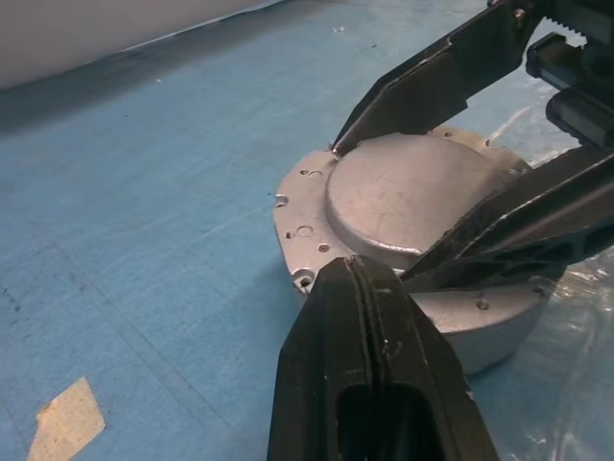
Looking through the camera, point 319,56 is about 36 cm away.
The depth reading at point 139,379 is 13 cm.
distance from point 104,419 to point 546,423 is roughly 14 cm
